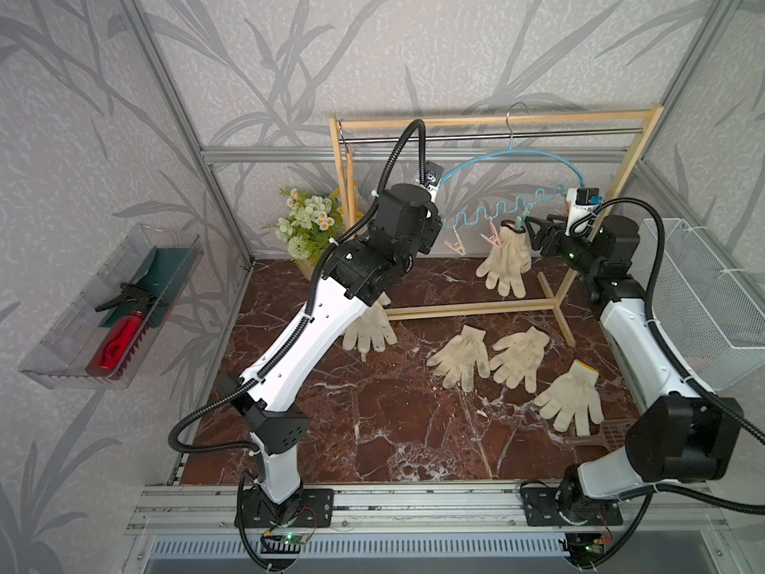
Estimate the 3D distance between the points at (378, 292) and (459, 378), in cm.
55.8
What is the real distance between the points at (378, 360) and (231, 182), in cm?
67.9
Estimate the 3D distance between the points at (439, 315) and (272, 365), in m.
0.700
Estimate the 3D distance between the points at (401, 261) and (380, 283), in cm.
5.9
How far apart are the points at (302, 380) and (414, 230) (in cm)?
25.1
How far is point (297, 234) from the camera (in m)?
0.920
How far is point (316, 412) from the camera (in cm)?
88.4
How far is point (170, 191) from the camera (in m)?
0.873
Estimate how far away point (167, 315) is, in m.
0.683
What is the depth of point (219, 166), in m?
1.002
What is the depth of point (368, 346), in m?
0.879
